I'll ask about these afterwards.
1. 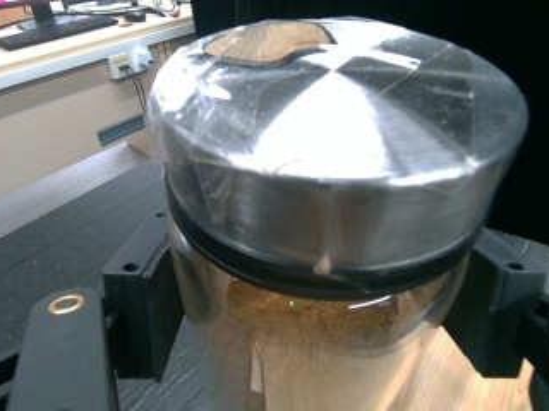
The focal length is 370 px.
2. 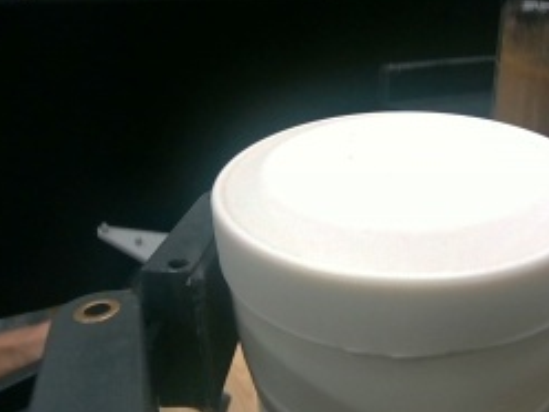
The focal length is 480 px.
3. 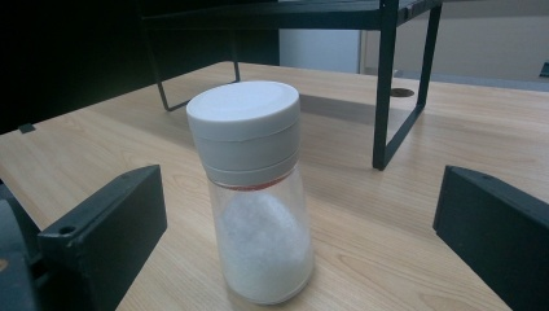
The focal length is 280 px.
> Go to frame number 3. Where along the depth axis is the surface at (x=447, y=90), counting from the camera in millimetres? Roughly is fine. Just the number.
505
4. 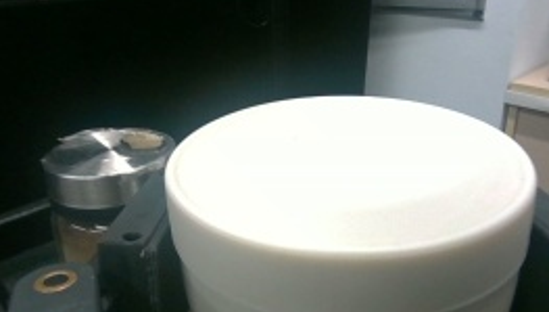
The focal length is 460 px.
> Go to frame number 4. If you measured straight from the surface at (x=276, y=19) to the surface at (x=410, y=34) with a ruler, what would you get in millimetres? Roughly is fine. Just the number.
430
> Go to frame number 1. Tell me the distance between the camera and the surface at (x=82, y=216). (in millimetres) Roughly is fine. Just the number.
235
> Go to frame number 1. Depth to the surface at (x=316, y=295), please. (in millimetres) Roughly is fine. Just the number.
62
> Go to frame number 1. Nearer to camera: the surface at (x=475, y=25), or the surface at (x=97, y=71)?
surface at (x=475, y=25)
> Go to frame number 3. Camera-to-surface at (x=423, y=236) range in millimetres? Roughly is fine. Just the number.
232
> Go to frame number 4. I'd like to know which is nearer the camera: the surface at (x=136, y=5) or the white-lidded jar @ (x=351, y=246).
white-lidded jar @ (x=351, y=246)
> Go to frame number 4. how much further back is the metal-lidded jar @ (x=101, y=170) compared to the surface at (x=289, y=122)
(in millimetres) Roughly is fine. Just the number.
95
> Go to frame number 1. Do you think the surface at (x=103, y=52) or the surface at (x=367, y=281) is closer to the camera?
surface at (x=367, y=281)
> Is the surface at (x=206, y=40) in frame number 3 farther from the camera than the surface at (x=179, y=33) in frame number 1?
nope
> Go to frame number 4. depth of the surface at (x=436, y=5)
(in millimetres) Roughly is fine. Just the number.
1328
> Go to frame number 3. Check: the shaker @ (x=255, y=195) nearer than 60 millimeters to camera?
nope
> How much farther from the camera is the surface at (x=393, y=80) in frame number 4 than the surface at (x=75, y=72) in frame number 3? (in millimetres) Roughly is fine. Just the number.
699
